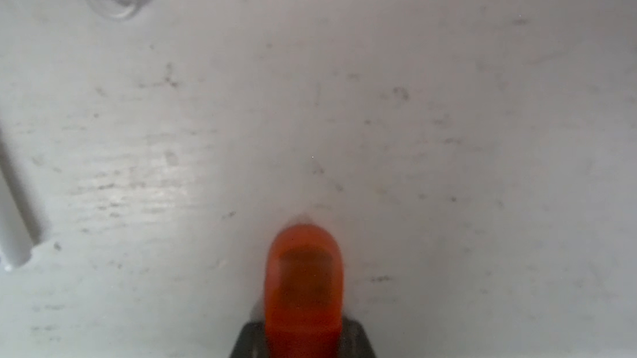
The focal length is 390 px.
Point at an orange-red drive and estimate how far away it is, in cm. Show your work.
Pixel: (303, 286)
Edge pixels: (268, 347), (337, 347)
Size in pixels = 337 − 268 = 69 px
Real size ≈ 1.5 cm
Distance = focal length × real size ÷ size in pixels = 390 × 1.5 ÷ 69 = 8.5 cm
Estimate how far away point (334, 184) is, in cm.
8.3
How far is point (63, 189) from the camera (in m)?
0.084
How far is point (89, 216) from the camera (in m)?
0.085
